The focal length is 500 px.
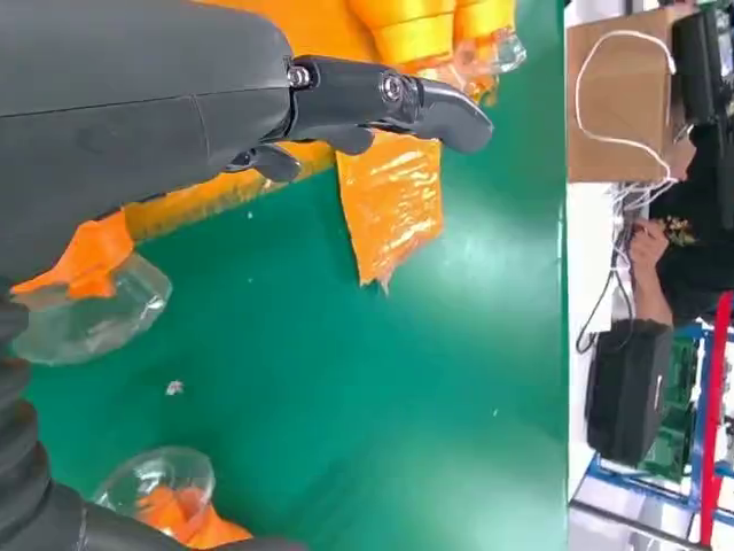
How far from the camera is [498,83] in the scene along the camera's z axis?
529mm

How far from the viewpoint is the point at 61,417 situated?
0.773ft

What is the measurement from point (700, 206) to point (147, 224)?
43.75 inches

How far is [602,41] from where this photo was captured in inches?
23.96

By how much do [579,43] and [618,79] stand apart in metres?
0.068

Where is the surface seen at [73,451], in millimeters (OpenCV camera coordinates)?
(-145, 87, 241)

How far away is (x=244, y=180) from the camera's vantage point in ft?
1.003

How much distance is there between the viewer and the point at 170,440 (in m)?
0.281

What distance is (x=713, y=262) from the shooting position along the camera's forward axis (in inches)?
40.76

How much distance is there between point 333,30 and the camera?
347 millimetres

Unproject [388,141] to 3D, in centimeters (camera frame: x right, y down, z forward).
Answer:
(1.7, -10.7, 39.8)

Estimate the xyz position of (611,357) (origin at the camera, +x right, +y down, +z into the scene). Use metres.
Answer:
(0.458, 0.154, 0.919)

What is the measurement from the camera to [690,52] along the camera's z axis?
0.571 meters

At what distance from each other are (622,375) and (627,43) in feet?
1.929

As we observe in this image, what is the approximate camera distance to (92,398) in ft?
0.809
